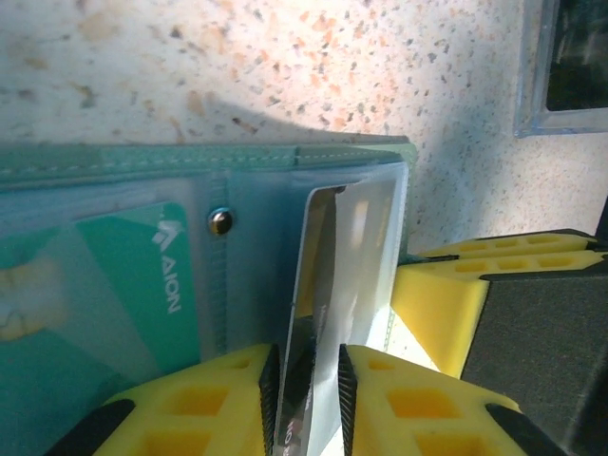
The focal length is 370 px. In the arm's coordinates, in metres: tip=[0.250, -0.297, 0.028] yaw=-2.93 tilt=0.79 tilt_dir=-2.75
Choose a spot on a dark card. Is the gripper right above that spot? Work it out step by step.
Dark card: at (318, 286)
Going straight down, the gripper lands at: (296, 355)
Gap right in the image ≈ 0.009 m
Gap up in the image ≈ 0.017 m
Image right, in the arm's axes = (cos(yaw), sin(yaw)) = (cos(-2.93), sin(-2.93)) = (-0.978, -0.210)
Image up, in the arm's axes = (-sin(yaw), cos(yaw)) = (0.210, -0.978)
Move = gap right × image right + gap up × image up = 0.009 × (-0.978, -0.210) + 0.017 × (0.210, -0.978) = (-0.005, -0.019) m
Target = tip + move = (0.250, -0.297) + (-0.005, -0.019) = (0.245, -0.316) m
Length of the move = √((-0.005)² + (-0.019)²) = 0.01965 m
Lined up (within 0.02 m)? 0.01965 < 0.02, so yes
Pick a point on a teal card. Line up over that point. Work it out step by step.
Teal card: at (133, 276)
Going straight down, the gripper lands at: (296, 355)
Gap right in the image ≈ -0.035 m
Gap up in the image ≈ 0.034 m
Image right, in the arm's axes = (cos(yaw), sin(yaw)) = (cos(-2.93), sin(-2.93)) = (-0.978, -0.210)
Image up, in the arm's axes = (-sin(yaw), cos(yaw)) = (0.210, -0.978)
Move = gap right × image right + gap up × image up = -0.035 × (-0.978, -0.210) + 0.034 × (0.210, -0.978) = (0.041, -0.026) m
Target = tip + move = (0.250, -0.297) + (0.041, -0.026) = (0.291, -0.323) m
Length of the move = √(0.041² + (-0.026)²) = 0.049 m
Lined up to begin with (within 0.02 m)? 0.049 ≥ 0.02, so no
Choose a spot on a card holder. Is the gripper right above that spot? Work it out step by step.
Card holder: at (114, 161)
Going straight down, the gripper lands at: (296, 355)
Gap right in the image ≈ -0.033 m
Gap up in the image ≈ 0.053 m
Image right, in the arm's axes = (cos(yaw), sin(yaw)) = (cos(-2.93), sin(-2.93)) = (-0.978, -0.210)
Image up, in the arm's axes = (-sin(yaw), cos(yaw)) = (0.210, -0.978)
Move = gap right × image right + gap up × image up = -0.033 × (-0.978, -0.210) + 0.053 × (0.210, -0.978) = (0.043, -0.045) m
Target = tip + move = (0.250, -0.297) + (0.043, -0.045) = (0.293, -0.342) m
Length of the move = √(0.043² + (-0.045)²) = 0.062 m
Lined up (within 0.02 m)? 0.062 ≥ 0.02, so no
